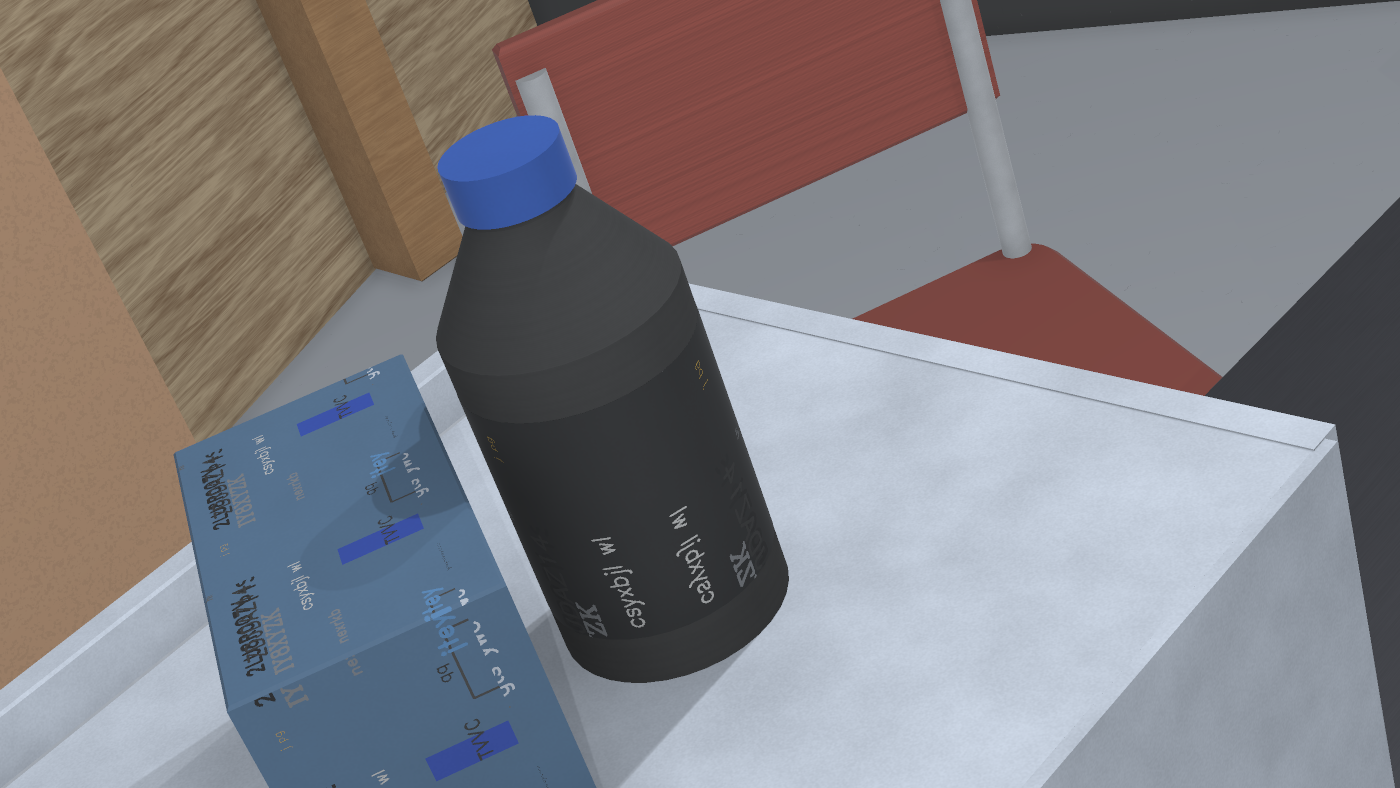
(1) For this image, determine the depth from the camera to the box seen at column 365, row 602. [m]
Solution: 0.459
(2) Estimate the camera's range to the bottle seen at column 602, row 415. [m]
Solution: 0.492
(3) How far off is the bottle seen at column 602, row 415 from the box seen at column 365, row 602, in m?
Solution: 0.072
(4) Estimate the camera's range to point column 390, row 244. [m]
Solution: 3.357
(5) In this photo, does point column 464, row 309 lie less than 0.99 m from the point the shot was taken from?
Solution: yes
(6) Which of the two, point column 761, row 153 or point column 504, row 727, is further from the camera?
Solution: point column 761, row 153
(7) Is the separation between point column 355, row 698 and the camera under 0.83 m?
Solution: yes
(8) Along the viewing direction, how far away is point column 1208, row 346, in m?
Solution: 2.579
